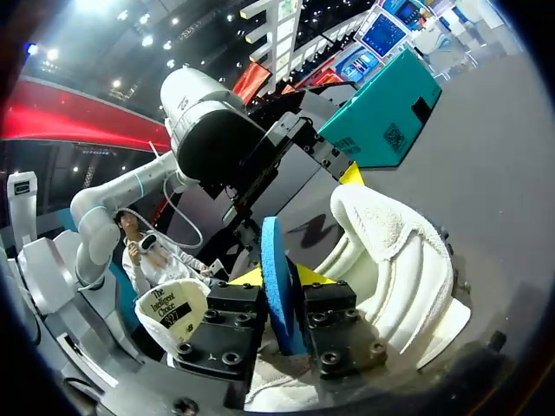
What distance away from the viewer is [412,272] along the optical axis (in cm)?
5.8

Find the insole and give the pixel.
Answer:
(271, 238)

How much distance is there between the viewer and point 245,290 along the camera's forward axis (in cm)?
7.9

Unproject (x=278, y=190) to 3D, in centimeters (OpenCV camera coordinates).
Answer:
(-3.5, -13.0, 263.1)

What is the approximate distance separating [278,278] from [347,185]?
5.6 centimetres

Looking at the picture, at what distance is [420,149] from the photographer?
0.821 feet

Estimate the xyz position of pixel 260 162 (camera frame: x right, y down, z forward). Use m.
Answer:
(-0.020, -0.035, 0.171)

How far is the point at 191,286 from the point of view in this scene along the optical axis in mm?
110

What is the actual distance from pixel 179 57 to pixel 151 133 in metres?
2.652

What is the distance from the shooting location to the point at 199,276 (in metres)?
1.193

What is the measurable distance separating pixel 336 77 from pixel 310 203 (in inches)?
285.87

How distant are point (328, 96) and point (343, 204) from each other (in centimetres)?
288.3

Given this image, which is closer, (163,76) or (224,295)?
(224,295)

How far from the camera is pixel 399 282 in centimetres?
5.9

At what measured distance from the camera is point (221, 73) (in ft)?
17.138

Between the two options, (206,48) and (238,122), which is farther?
(206,48)

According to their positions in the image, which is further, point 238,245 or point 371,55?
point 371,55

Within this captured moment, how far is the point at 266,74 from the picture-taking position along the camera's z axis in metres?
5.716
